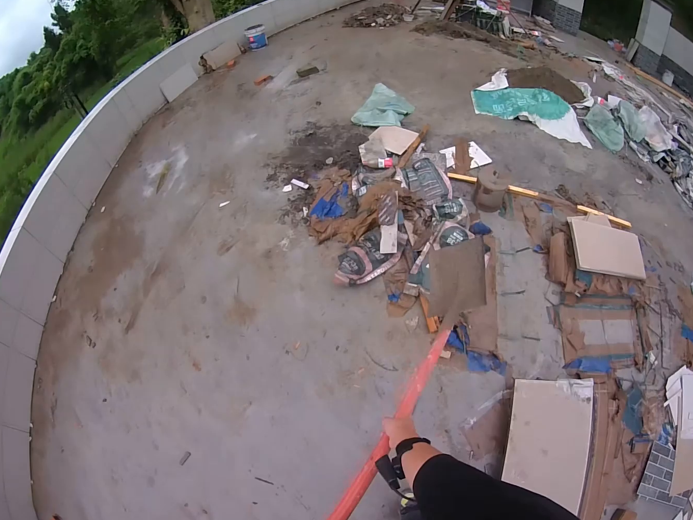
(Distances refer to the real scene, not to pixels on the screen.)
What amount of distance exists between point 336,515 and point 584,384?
1222 mm

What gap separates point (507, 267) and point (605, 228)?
2.724ft

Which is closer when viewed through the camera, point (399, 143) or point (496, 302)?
point (496, 302)

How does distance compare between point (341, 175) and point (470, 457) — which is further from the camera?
point (341, 175)

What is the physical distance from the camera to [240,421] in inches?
51.41

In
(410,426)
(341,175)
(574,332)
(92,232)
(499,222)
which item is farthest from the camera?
(92,232)

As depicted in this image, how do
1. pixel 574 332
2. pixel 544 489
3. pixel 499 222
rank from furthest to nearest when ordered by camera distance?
pixel 499 222, pixel 574 332, pixel 544 489

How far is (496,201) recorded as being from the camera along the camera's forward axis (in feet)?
5.472

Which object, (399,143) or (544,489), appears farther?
(399,143)

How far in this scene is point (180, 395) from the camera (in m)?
1.394

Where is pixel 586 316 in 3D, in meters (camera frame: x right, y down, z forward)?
(1.289, 0.280, 1.333)

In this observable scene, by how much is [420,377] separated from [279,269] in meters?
1.116

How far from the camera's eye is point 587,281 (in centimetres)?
136.2

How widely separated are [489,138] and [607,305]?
1.462 m

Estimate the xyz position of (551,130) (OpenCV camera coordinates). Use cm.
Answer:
(178.4, -116.3, 220.2)

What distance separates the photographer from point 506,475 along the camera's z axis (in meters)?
0.952

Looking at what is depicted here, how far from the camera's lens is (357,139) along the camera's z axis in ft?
7.353

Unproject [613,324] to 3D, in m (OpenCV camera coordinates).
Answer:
(1.517, 0.335, 1.303)

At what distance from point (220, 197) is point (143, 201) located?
0.871m

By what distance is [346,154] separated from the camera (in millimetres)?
2157

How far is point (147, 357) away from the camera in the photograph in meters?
1.512

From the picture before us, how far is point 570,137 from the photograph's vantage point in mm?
2149

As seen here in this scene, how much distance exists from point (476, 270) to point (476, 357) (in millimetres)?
484
